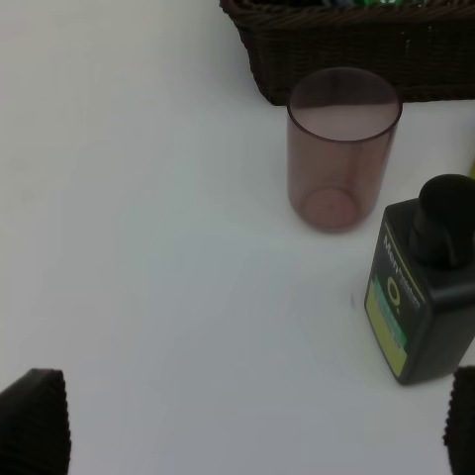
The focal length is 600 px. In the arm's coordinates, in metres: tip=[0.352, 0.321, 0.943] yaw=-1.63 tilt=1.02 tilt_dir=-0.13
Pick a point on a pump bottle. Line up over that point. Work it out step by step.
Pump bottle: pixel (430, 287)
Where the gripper would land: below the image
Gap right in the image ≈ 0.093 m
Gap up in the image ≈ 0.091 m
Image right, in the arm's axes = (cos(yaw), sin(yaw)) = (cos(-1.63), sin(-1.63)) = (-0.059, -0.998)
Image up, in the arm's axes = (-sin(yaw), cos(yaw)) = (0.998, -0.059)
Move = gap right · image right + gap up · image up = 0.093 · (-0.059, -0.998) + 0.091 · (0.998, -0.059) = (0.085, -0.098) m
New position = tip + move = (0.352, 0.321) + (0.085, -0.098) = (0.437, 0.223) m
Length of the move = √(0.085² + (-0.098)²) = 0.130 m
Lined up before moving (within 0.02 m)? 0.130 ≥ 0.02, so no
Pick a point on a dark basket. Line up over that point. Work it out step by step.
Dark basket: pixel (396, 50)
Where the gripper would land: below the image
Gap right in the image ≈ 0.124 m
Gap up in the image ≈ 0.309 m
Image right, in the arm's axes = (cos(yaw), sin(yaw)) = (cos(-1.63), sin(-1.63)) = (-0.059, -0.998)
Image up, in the arm's axes = (-sin(yaw), cos(yaw)) = (0.998, -0.059)
Move = gap right · image right + gap up · image up = 0.124 · (-0.059, -0.998) + 0.309 · (0.998, -0.059) = (0.301, -0.142) m
New position = tip + move = (0.352, 0.321) + (0.301, -0.142) = (0.653, 0.179) m
Length of the move = √(0.301² + (-0.142)²) = 0.333 m
Lined up before moving (within 0.02 m)? 0.333 ≥ 0.02, so no
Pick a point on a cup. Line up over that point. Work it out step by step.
Cup: pixel (343, 148)
Where the gripper would land: below the image
Gap right in the image ≈ 0.068 m
Gap up in the image ≈ 0.189 m
Image right, in the arm's axes = (cos(yaw), sin(yaw)) = (cos(-1.63), sin(-1.63)) = (-0.059, -0.998)
Image up, in the arm's axes = (-sin(yaw), cos(yaw)) = (0.998, -0.059)
Move = gap right · image right + gap up · image up = 0.068 · (-0.059, -0.998) + 0.189 · (0.998, -0.059) = (0.185, -0.079) m
New position = tip + move = (0.352, 0.321) + (0.185, -0.079) = (0.537, 0.242) m
Length of the move = √(0.185² + (-0.079)²) = 0.201 m
Lined up before moving (within 0.02 m)? 0.201 ≥ 0.02, so no
